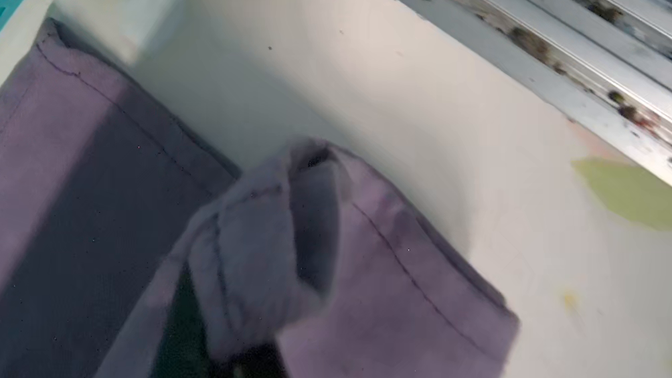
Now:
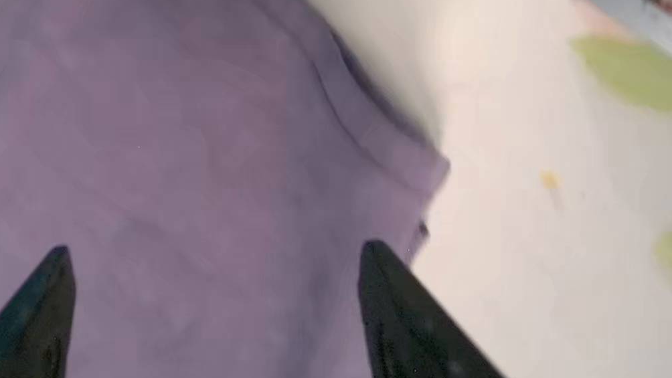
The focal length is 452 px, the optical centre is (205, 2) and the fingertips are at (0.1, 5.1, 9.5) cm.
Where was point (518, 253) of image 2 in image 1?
[551, 377]
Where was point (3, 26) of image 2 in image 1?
out of view
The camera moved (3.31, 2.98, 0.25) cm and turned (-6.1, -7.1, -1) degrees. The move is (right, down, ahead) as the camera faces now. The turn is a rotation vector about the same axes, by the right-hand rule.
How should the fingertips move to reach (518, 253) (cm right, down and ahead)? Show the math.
Match in image 1: (551, 377)
Lens distortion: small
Without the rotation = (551, 377) rotated by (6.1, 7.1, 1) degrees = (608, 342)
Parallax in x = 608 - 518 = 90 px
Pixels from centre = 608 - 205 = 403 px
Depth = (focal length × move right - pixels from centre × move ahead) / parallax = (452 × 3.31 - 403 × 0.25) / 90 = (1496.12 - 100.75) / 90 = 1395.37 / 90 = 15.5 cm
Right of the camera ≈ 10.7 cm
Down from the camera ≈ 8.0 cm
From the fingertips = (right, down, depth) - fingertips = (10.7, 8.0, 15.5) - (0.1, 5.1, 9.5) = (10.6, 2.9, 6.0) cm
Between the fingers? no
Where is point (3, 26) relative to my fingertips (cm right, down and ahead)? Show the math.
Match in image 1: out of view, so can't triangulate
Depth ≈ 24.4 cm
Right of the camera = (x - centre x) × depth / focal length = (3 - 205) × 24.4 / 452 = -10.9 cm
Down from the camera = (y - centre y) × depth / focal length = (26 - 2) × 24.4 / 452 = 1.3 cm
From the fingertips = (right, down, depth) - fingertips = (-10.9, 1.3, 24.4) - (0.1, 5.1, 9.5) = (-11.0, -3.8, 14.9) cm
Between the fingers? no
